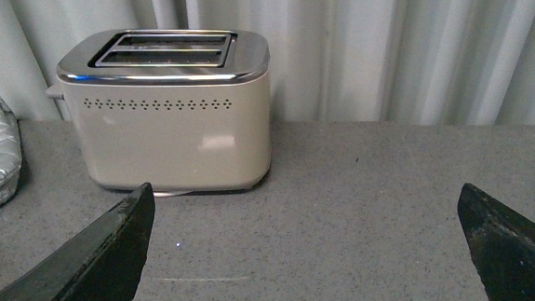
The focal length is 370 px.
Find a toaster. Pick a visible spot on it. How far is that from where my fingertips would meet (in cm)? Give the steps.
Where the fingertips would meet: pixel (297, 193), depth ≈ 10.0 cm
Toaster: pixel (169, 104), depth ≈ 41.8 cm
Forward = object depth - fingertip depth = 41.8 - 10.0 = 31.8 cm
Right of the fingertips ≈ -11.9 cm
Down from the fingertips ≈ -2.8 cm
Straight-line distance = sqrt(forward^2 + right^2 + down^2) = sqrt(31.8^2 + (-11.9)^2 + (-2.8)^2) = 34.1 cm
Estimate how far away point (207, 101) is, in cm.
41.6
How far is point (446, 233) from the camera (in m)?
0.443
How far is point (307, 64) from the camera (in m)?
0.643
